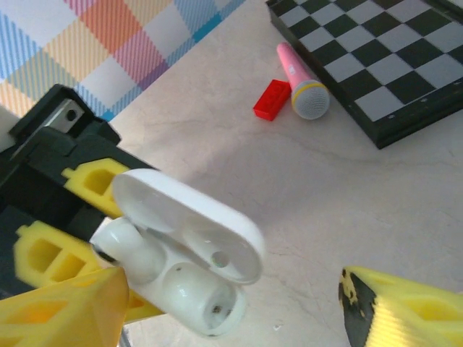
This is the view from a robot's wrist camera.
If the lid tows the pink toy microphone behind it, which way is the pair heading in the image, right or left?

Left.

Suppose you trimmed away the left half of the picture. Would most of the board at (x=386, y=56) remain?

Yes.

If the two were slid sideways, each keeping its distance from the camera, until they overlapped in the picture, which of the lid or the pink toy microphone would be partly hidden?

The pink toy microphone.

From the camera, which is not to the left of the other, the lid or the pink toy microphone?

The pink toy microphone.

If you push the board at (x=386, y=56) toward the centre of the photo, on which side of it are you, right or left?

Right.

